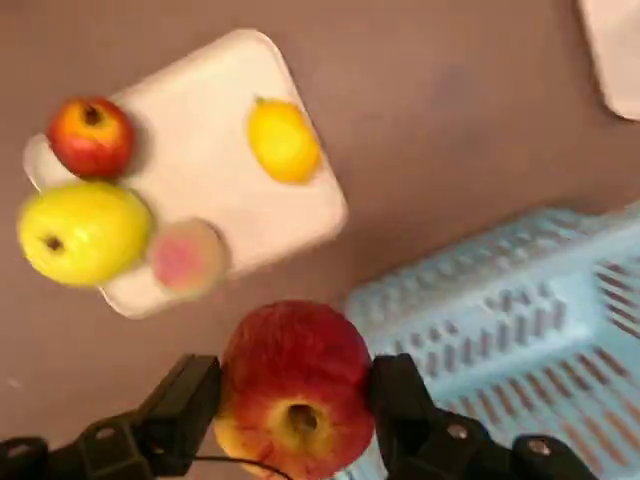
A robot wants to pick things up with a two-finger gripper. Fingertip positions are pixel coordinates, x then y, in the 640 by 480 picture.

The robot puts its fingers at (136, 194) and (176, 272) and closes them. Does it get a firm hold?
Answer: No

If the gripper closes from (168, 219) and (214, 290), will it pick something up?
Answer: Yes

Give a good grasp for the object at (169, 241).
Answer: [[165, 221], [212, 291]]

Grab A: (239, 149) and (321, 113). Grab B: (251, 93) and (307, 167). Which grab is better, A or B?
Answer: A

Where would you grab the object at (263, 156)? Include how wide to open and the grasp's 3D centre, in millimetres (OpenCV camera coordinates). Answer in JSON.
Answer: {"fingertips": [[250, 161], [319, 119]], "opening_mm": 79, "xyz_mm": [-38, -101, 376]}

